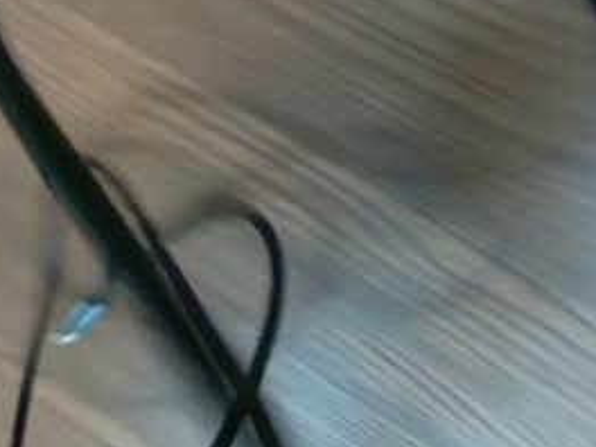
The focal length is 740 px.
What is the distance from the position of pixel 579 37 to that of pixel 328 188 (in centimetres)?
10.0

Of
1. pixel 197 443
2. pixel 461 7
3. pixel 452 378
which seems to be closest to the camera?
pixel 461 7

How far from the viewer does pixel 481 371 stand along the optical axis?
0.902ft

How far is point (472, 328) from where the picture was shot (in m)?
0.273

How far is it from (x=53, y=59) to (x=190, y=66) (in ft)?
0.216

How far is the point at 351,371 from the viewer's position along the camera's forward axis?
29.3 centimetres

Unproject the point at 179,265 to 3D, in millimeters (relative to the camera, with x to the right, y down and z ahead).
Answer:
(-51, 18, 310)

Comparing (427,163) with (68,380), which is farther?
(68,380)

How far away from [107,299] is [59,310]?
1.12 inches

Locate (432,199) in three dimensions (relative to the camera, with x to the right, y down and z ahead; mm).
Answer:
(48, -8, 268)

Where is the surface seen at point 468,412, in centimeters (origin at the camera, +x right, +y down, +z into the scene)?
(6.5, 7.2, 28.0)

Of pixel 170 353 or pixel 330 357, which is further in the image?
pixel 170 353

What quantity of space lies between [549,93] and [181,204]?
0.147 meters

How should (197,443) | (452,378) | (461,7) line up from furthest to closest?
1. (197,443)
2. (452,378)
3. (461,7)

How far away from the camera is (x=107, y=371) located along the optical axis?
0.336 m

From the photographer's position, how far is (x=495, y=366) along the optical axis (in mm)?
273

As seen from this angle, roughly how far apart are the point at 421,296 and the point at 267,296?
2.47 inches

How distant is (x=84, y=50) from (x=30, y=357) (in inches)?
5.91

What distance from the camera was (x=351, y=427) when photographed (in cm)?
29.9

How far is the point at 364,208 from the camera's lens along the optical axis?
0.910ft

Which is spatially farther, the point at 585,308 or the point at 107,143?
the point at 107,143

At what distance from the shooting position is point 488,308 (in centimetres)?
26.9

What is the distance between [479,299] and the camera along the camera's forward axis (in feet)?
0.884
